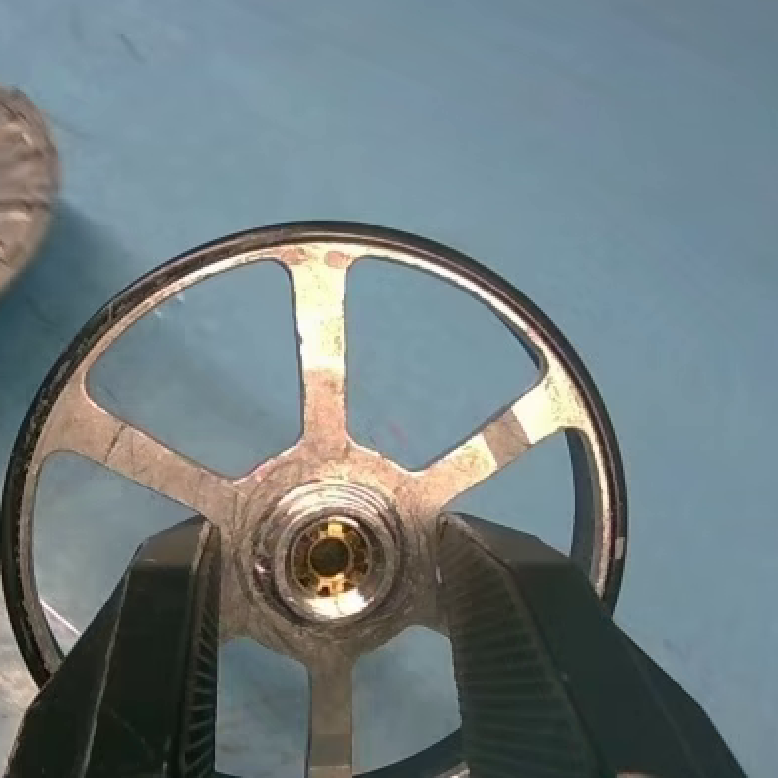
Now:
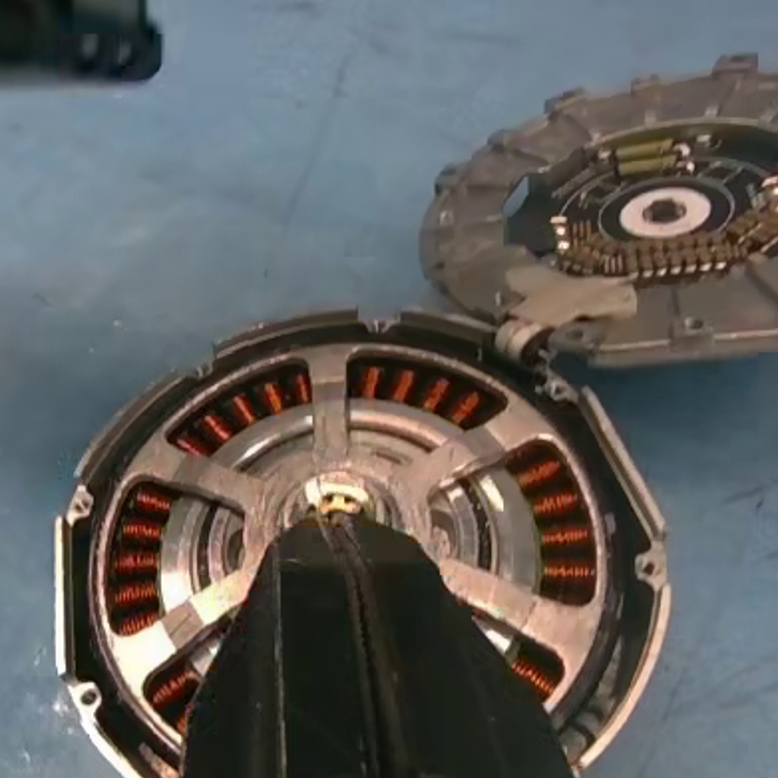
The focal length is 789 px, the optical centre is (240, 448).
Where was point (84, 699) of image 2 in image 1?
out of view
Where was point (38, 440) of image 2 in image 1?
out of view
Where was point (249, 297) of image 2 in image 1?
out of view
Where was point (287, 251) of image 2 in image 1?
out of view
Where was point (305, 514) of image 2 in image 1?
out of view
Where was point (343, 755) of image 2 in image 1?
on the gripper
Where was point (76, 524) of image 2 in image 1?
out of view
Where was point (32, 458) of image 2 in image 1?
out of view
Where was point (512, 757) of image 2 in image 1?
on the gripper
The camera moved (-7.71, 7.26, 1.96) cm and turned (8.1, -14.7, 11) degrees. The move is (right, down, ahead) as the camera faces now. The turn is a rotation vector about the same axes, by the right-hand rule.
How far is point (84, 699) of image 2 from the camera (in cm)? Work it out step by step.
In image 1: out of view, so can't triangulate
Depth: about 11.6 cm
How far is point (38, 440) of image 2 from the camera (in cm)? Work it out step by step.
In image 1: out of view, so can't triangulate
Depth: about 19.1 cm
